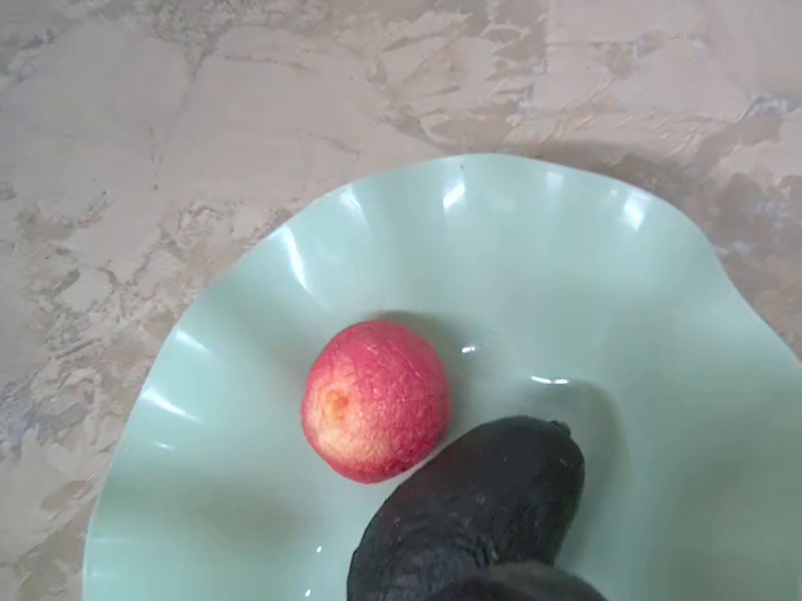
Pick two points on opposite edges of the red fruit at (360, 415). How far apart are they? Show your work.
True size ≈ 5.1 cm
Opposite edges: (320, 456), (430, 347)
Size in pixels = √((430 − 320)² + (456 − 347)²) = 155 px
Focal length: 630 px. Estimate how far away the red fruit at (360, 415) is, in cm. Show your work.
Distance = focal length × true size / size in pixels = 630 × 5.1 / 155 = 20.7 cm
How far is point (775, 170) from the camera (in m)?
0.260
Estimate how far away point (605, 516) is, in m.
0.222
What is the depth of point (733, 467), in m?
0.184
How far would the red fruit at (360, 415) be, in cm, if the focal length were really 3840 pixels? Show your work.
Distance = focal length × true size / size in pixels = 3840 × 5.1 / 155 = 126.3 cm
